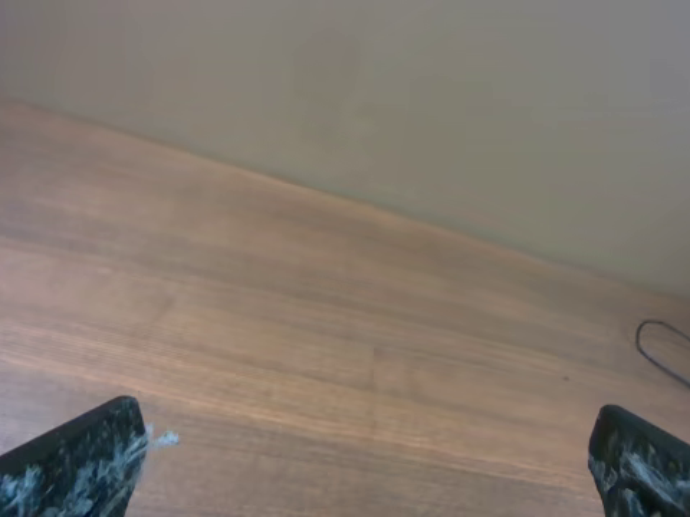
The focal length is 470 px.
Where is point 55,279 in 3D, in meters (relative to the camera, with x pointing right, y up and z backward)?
(-0.210, -0.015, -0.351)

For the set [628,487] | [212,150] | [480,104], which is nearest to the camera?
[628,487]

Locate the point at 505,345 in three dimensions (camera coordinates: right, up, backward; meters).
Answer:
(0.157, -0.085, -0.447)

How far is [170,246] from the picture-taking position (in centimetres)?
42.5

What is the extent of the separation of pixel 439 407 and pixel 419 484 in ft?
0.239

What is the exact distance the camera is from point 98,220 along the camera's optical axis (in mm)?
425

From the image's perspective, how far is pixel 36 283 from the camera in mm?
341

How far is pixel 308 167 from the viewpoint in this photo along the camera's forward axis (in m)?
0.616

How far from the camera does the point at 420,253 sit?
556 mm

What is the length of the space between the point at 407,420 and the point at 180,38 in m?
0.482

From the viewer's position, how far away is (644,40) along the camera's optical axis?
0.517m

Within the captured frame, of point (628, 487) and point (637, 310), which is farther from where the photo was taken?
point (637, 310)

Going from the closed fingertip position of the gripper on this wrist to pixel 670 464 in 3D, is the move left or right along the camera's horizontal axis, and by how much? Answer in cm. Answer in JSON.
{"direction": "right", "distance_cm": 4.5}

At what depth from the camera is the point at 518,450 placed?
33.6 centimetres

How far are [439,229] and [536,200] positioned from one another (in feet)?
0.464

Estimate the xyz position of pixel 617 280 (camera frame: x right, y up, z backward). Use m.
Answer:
(0.412, -0.034, -0.677)

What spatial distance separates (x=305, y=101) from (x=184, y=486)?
1.477 feet

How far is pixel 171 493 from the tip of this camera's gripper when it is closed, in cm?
19.9

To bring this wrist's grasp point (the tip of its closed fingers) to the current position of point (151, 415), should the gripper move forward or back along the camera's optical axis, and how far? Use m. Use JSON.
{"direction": "forward", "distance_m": 0.185}

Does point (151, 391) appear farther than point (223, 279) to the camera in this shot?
No

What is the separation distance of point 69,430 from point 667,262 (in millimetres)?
798

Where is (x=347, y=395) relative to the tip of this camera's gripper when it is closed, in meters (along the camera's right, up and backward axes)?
(-0.003, -0.065, -0.241)

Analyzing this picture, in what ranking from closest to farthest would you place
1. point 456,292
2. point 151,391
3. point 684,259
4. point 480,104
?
point 151,391 < point 456,292 < point 480,104 < point 684,259

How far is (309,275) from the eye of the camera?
1.476ft

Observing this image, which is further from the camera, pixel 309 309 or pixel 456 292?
pixel 456 292

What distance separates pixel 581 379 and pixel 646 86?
372mm

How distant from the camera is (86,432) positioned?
3.10 inches
